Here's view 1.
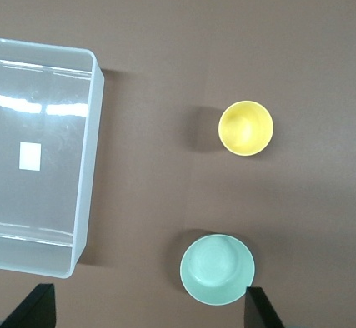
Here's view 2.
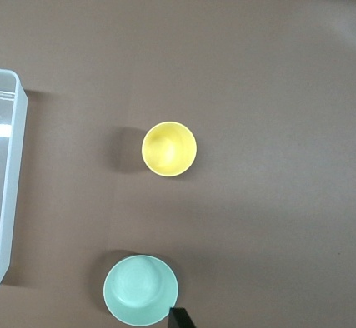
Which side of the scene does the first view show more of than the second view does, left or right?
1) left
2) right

1

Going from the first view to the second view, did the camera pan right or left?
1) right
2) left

1

